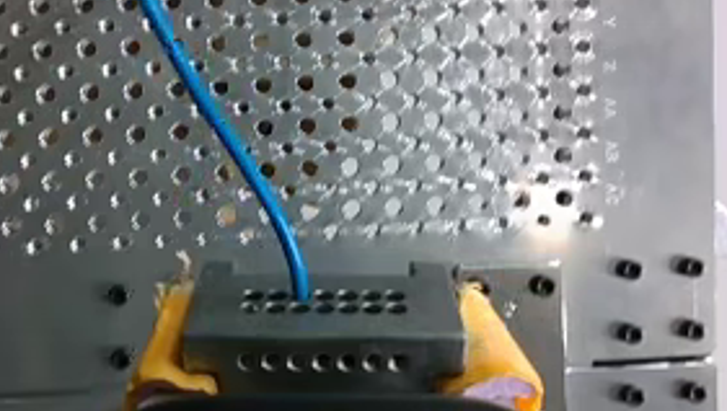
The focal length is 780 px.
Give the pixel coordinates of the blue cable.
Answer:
[200, 96]

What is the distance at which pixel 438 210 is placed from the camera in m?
0.373

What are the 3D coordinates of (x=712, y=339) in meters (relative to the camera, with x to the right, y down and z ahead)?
(0.166, 0.064, 0.386)

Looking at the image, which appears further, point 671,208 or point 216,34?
point 671,208

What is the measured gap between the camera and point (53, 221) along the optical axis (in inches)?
14.09

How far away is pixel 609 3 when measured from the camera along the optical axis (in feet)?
1.222

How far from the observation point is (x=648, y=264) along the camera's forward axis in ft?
1.252

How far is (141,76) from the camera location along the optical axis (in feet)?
1.167

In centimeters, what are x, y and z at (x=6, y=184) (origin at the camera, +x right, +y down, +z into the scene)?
(-16.7, -1.0, 35.5)

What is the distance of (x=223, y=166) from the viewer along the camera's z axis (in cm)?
36.3

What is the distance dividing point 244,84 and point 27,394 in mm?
179

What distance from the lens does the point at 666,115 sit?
14.88 inches

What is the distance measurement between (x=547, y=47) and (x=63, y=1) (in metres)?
0.225

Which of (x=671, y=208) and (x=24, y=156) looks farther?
(x=671, y=208)

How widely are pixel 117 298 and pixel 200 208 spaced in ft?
0.190

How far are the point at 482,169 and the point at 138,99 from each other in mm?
164

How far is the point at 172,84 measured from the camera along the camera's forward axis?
0.358 meters
